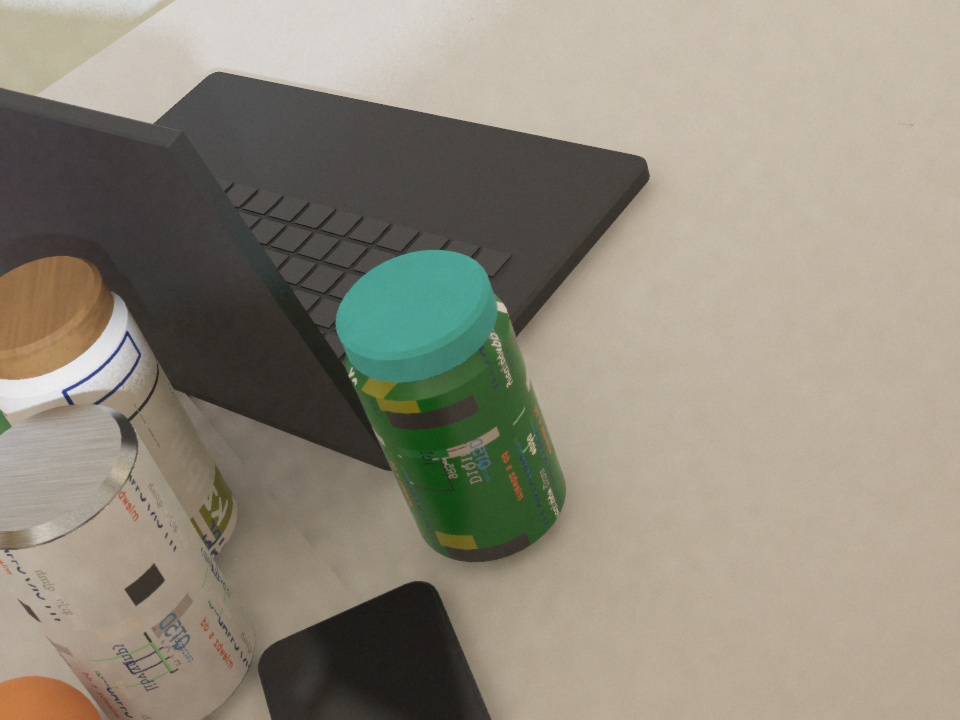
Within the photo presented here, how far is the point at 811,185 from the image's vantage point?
723mm

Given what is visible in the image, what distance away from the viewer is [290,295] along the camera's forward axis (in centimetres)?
57.1

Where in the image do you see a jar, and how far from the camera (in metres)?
[452,404], 0.545 metres

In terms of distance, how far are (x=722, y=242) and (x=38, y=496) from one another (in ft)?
1.11

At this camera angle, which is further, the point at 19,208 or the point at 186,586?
the point at 19,208

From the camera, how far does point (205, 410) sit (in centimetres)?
72.3

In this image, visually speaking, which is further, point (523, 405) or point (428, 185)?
point (428, 185)

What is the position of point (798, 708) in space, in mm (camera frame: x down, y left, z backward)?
(119, -109, -526)

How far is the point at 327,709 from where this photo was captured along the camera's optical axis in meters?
0.57

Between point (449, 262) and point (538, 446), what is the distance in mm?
80

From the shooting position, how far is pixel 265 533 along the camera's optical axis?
2.137ft

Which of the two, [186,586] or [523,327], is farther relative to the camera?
[523,327]

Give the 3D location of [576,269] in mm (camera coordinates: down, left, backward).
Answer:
(-43, -46, -725)

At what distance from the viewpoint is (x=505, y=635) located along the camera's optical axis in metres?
0.58

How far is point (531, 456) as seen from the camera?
1.909 feet

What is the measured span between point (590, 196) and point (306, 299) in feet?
0.48

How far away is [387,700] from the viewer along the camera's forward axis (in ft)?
1.84

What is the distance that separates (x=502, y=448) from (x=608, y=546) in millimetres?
66
